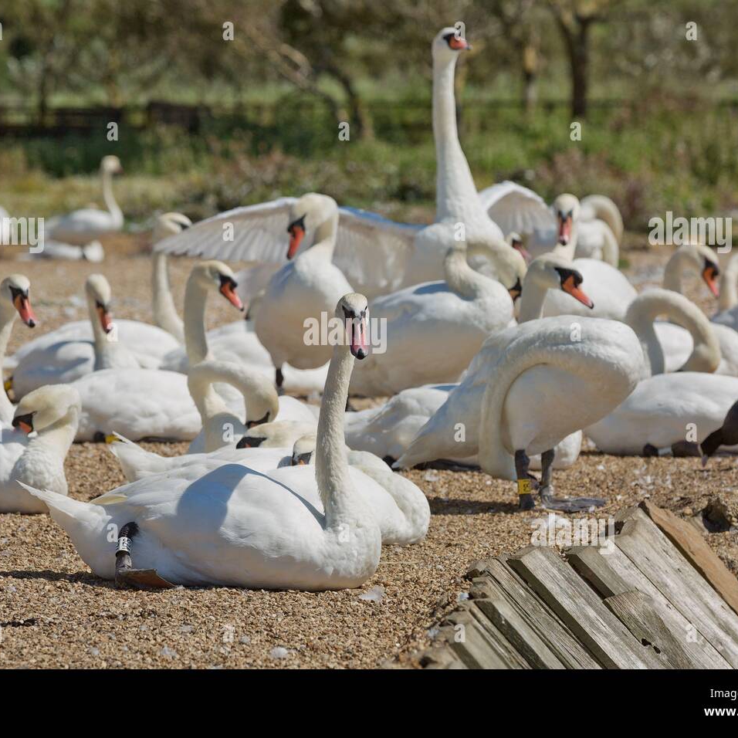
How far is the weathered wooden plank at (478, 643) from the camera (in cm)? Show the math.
Edges: (453, 613), (511, 669)
True size ≈ 23.8 cm
Size in the image = √((511 − 453)² + (669 − 613)²) = 81 px
Focal length ≈ 1380 px
Depth = focal length × true size / size in the image = 1380 × 23.8 / 81 = 405.5 cm
